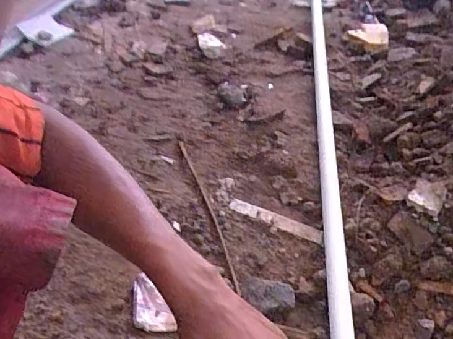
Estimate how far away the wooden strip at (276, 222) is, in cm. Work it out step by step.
Endpoints: (229, 202), (322, 239)
Actual size ≈ 18.1 cm
Size in the image = √((322 − 229)² + (239 − 202)²) = 100 px
Focal length ≈ 460 px
Depth = focal length × actual size / size in the image = 460 × 18.1 / 100 = 83.3 cm
